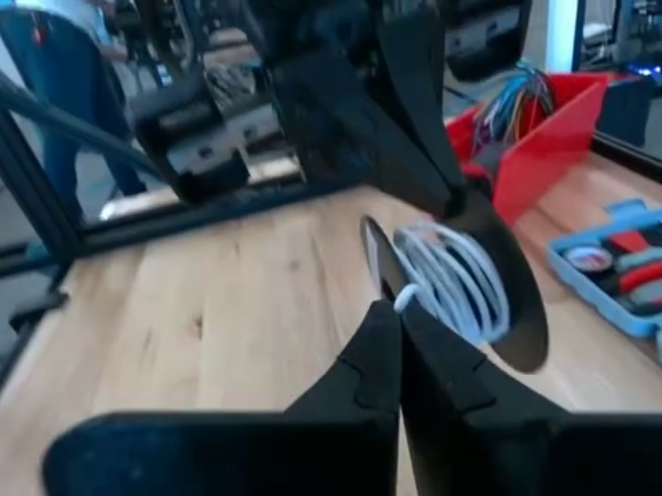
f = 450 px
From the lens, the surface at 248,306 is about 0.452 m away.
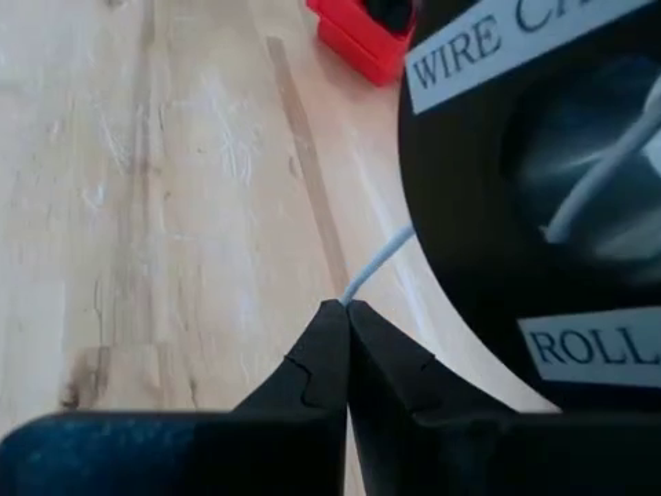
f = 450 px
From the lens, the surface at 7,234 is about 0.193 m away.
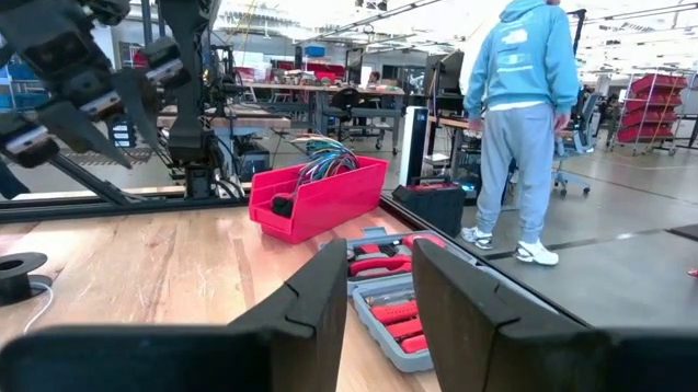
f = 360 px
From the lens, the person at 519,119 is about 1.917 m away.
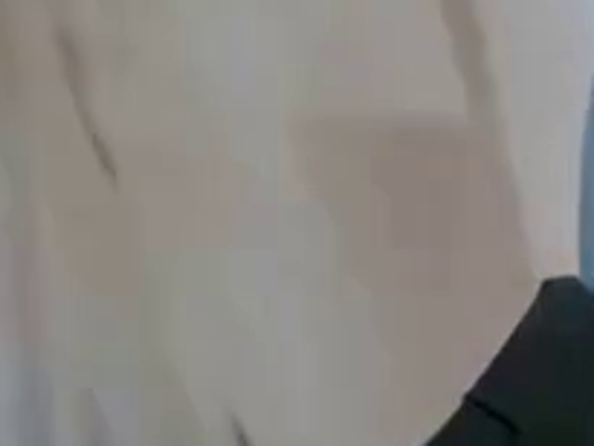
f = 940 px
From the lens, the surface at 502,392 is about 0.074 m away.
